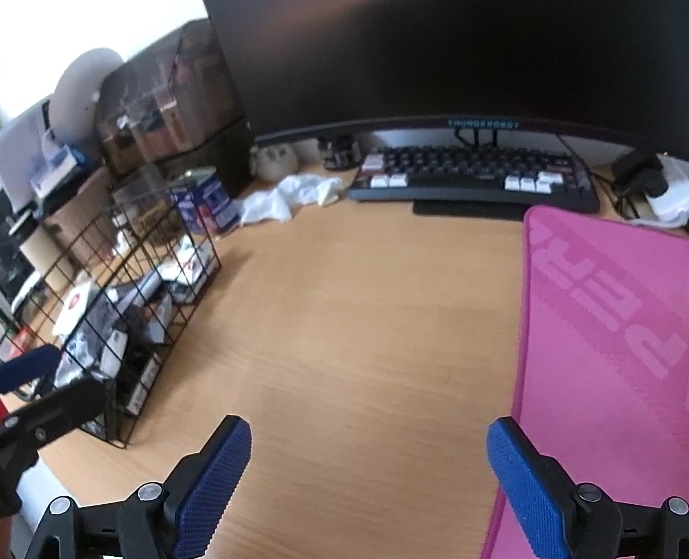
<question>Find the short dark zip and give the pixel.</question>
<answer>can't see any short dark zip</answer>
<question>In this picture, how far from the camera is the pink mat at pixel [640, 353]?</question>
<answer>192 mm</answer>
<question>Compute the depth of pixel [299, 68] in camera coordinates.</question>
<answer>329 mm</answer>
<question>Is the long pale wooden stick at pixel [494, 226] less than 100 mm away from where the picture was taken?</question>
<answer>not in this picture</answer>
